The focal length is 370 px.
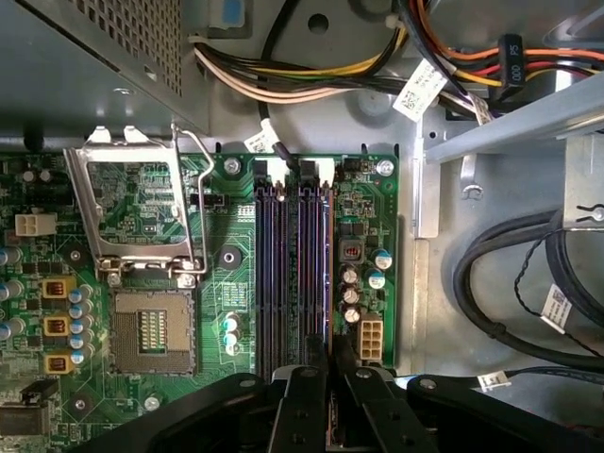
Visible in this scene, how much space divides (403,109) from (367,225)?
5.4 centimetres

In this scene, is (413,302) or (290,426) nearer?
(290,426)

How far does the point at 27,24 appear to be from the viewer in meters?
0.068

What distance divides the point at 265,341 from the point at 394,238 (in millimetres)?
79

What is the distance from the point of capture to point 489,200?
0.630 ft

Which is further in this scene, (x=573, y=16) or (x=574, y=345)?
(x=574, y=345)

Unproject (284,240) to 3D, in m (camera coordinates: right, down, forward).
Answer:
(-0.009, 0.004, 0.174)

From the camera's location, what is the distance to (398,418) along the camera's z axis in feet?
0.286

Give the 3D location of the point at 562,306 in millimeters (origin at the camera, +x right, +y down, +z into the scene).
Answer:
(133, 39, 189)

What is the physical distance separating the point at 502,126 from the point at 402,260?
9.3 cm

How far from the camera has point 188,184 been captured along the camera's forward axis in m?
0.173

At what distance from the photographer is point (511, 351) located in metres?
0.196

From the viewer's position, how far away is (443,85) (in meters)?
0.146

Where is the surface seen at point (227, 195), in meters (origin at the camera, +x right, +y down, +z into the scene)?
(-0.035, -0.017, 0.176)

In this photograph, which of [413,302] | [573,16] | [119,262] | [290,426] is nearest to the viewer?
[290,426]

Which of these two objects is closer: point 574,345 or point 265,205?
point 265,205

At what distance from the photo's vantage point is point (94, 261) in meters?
0.172

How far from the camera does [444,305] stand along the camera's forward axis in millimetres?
197

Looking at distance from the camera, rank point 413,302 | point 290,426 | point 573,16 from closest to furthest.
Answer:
point 290,426 < point 573,16 < point 413,302

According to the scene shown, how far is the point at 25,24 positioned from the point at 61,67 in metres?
0.023

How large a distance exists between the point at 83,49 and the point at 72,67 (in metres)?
0.013

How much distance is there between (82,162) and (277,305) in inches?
4.12

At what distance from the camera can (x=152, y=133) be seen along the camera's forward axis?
0.154 m
